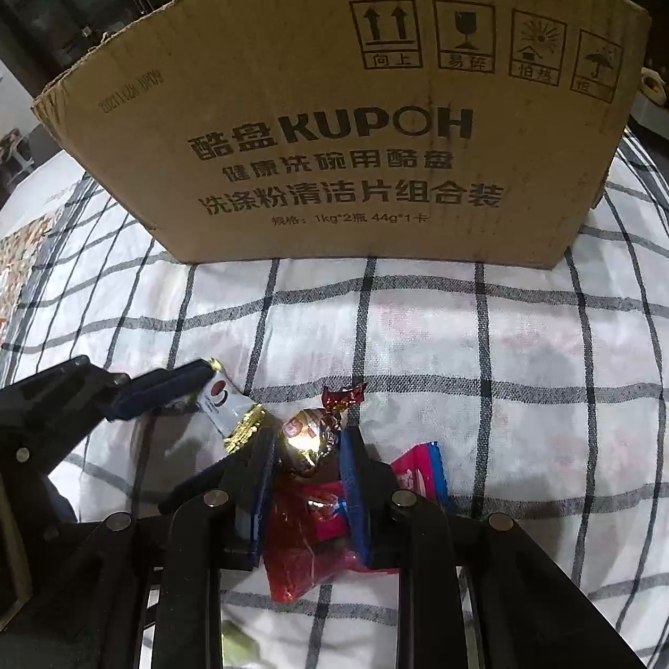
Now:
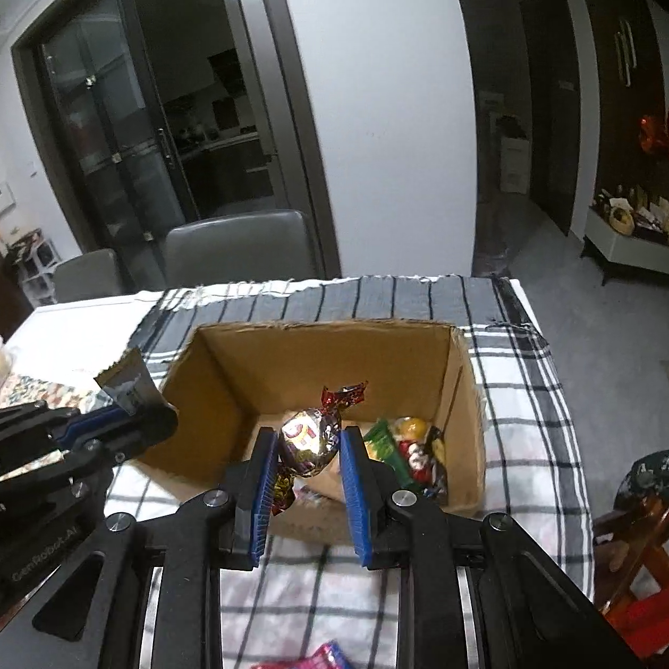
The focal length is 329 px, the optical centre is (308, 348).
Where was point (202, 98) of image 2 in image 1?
out of view
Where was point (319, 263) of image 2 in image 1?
hidden
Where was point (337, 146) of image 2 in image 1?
out of view
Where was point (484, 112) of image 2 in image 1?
out of view
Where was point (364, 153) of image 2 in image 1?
out of view
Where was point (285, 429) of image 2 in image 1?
moved
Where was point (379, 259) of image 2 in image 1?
hidden
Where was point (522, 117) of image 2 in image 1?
out of view
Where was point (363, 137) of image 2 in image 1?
out of view
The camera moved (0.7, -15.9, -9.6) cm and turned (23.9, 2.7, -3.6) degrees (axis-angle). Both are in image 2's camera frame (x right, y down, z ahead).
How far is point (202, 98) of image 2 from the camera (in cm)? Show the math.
In image 1: out of view, so can't triangulate
Depth ~ 269.9 cm
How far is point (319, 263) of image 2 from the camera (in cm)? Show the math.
In image 1: hidden, so can't triangulate
Depth ~ 146.8 cm
